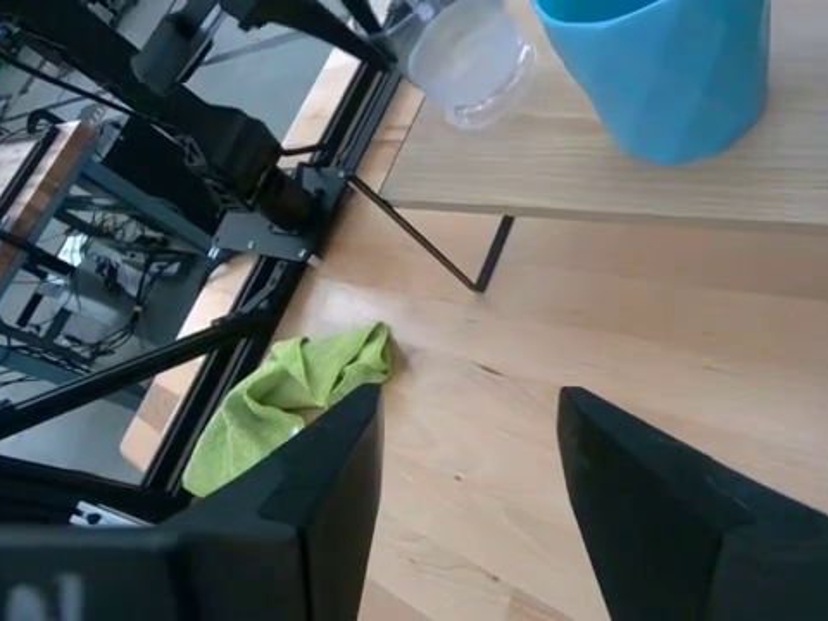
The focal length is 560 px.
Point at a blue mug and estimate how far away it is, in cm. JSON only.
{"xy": [664, 57], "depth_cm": 21.5}
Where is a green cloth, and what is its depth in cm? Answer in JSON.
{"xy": [313, 371], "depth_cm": 52.6}
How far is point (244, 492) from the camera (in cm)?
6.4
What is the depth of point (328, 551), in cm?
6.8
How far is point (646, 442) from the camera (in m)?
0.080
